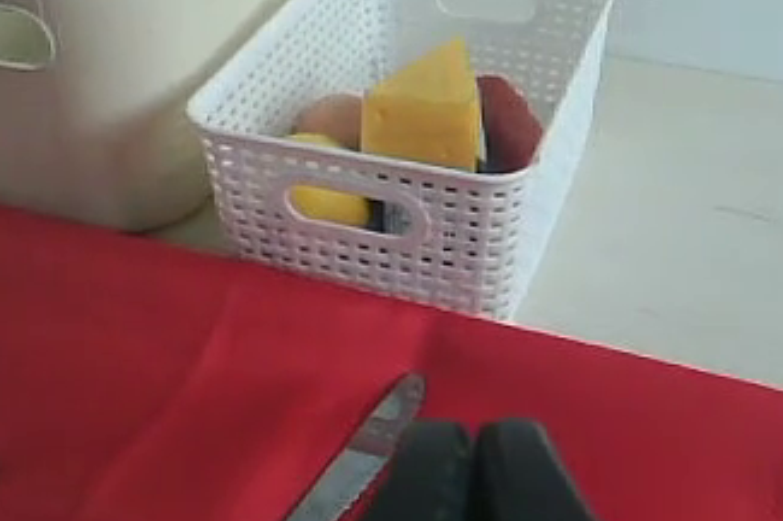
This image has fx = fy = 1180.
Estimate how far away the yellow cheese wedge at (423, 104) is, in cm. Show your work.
Physical span: about 4.8 cm
Opposite edges: (364, 104), (478, 104)
Span in pixels = 478 - 364 = 114 px
Distance from the camera = focal length * physical span / span in pixels = 1180 * 4.8 / 114 = 49.7 cm
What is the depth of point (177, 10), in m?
0.499
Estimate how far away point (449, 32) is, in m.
0.652
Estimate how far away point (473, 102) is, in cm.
49.6
